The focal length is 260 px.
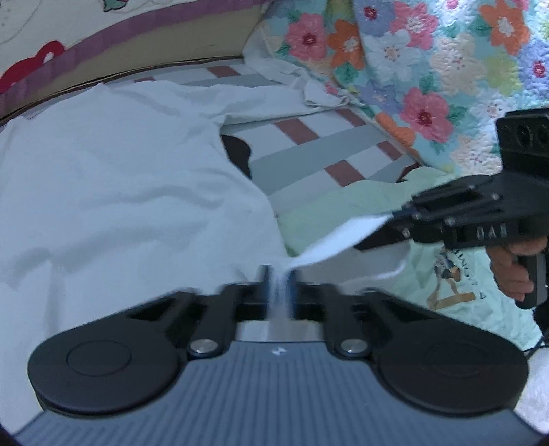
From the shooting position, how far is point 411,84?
1.888 feet

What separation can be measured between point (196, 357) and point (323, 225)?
275 mm

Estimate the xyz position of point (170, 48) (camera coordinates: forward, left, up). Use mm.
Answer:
(483, 255, 384)

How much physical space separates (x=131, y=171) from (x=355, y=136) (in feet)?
1.488

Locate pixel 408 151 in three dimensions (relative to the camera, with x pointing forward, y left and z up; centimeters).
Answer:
(58.1, -33.3, 15.1)

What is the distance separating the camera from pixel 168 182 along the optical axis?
0.962 ft

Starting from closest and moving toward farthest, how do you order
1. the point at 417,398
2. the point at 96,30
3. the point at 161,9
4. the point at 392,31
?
the point at 417,398
the point at 96,30
the point at 161,9
the point at 392,31

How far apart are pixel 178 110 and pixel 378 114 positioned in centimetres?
48.7

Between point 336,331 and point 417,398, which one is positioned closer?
point 417,398

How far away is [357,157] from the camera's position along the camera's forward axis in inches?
19.10

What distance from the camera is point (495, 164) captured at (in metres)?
0.467

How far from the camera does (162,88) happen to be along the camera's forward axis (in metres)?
0.387

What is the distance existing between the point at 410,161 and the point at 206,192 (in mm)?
504

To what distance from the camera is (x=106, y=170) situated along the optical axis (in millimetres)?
279

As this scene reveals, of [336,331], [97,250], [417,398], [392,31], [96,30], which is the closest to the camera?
[417,398]

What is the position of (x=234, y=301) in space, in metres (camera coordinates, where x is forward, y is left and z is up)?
(0.086, 0.015, -0.032)

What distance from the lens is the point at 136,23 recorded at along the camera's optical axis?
363 mm

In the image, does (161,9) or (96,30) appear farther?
(161,9)

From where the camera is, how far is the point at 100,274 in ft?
0.673

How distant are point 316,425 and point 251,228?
0.808 ft

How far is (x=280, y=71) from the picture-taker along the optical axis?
24.69 inches

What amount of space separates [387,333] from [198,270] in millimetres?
212
